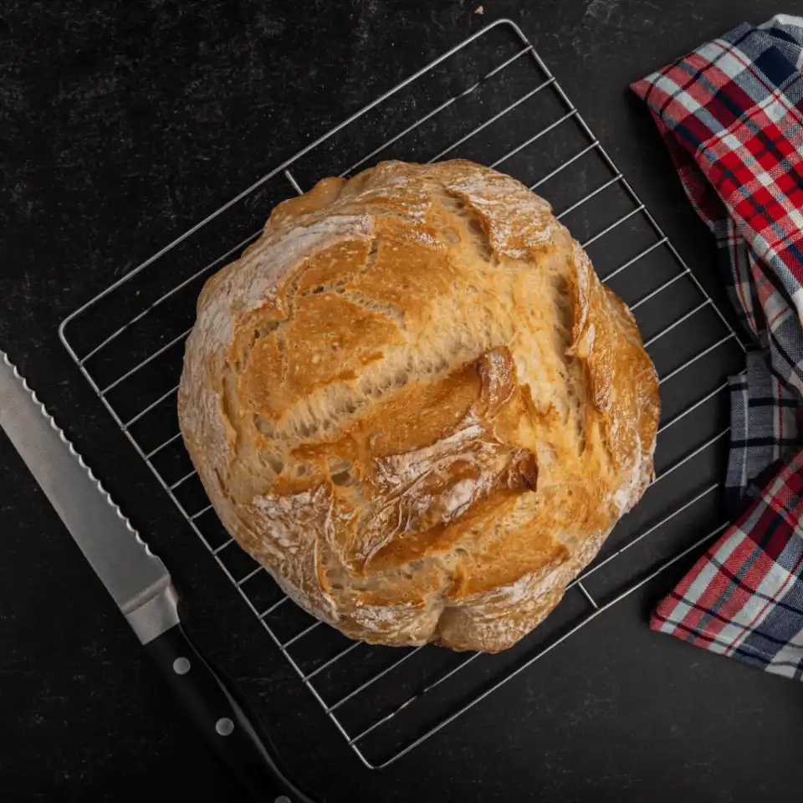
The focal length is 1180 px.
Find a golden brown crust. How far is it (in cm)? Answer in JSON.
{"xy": [420, 406], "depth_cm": 57.1}
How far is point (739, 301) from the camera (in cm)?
70.8
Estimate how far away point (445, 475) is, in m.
0.57
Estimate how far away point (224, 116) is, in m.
0.71
